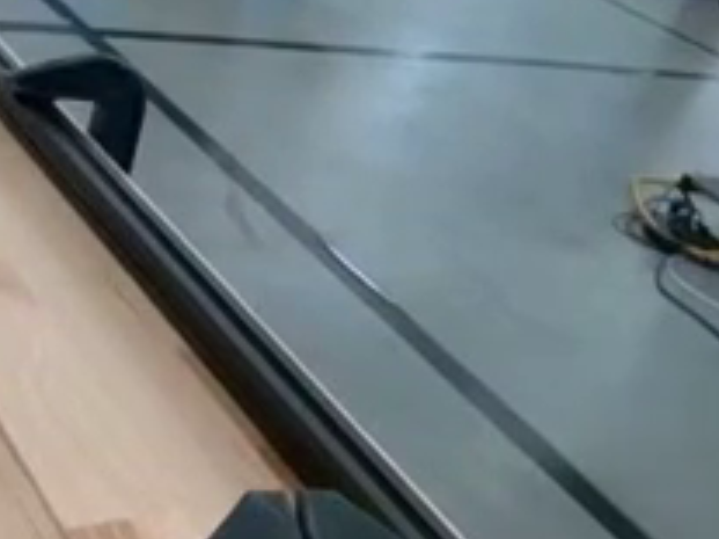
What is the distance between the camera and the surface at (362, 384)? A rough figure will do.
The scene depth at the surface at (362, 384) is 7 feet.
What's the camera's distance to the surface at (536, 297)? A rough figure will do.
In camera coordinates, the surface at (536, 297) has a depth of 9 feet.
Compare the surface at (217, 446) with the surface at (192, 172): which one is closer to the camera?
Out of the surface at (217, 446) and the surface at (192, 172), closest to the camera is the surface at (217, 446).
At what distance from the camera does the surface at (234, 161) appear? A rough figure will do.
Looking through the camera, the surface at (234, 161) is about 9 feet away.
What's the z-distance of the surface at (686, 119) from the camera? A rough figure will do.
The surface at (686, 119) sits 15 feet from the camera.
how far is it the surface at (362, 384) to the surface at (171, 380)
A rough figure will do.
The direct distance between the surface at (362, 384) and the surface at (171, 380) works out to 6 feet.
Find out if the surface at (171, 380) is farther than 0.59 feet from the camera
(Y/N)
Y.
